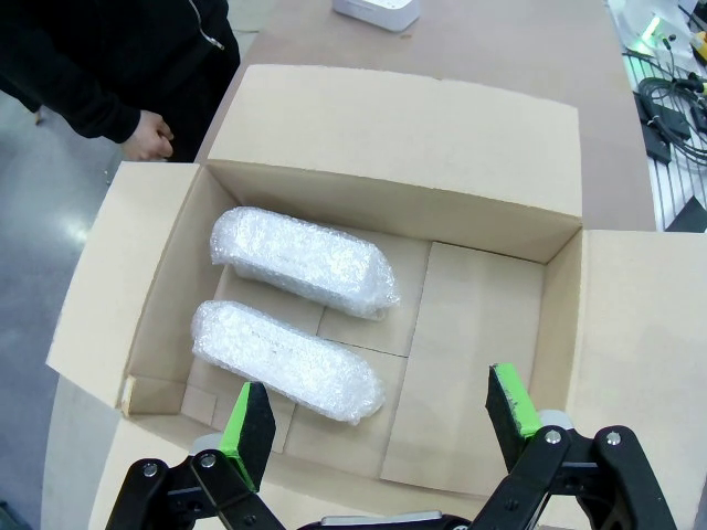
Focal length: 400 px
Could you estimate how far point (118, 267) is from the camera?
around 33.3 centimeters

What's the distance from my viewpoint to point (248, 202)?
around 42.5 centimeters

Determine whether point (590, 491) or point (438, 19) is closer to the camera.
point (590, 491)

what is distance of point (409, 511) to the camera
around 26.5 centimeters

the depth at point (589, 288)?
around 28.2 centimeters

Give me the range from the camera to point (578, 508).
around 22.6 centimeters

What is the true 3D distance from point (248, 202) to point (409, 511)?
around 34.3 centimeters

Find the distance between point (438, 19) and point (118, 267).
around 55.9 centimeters

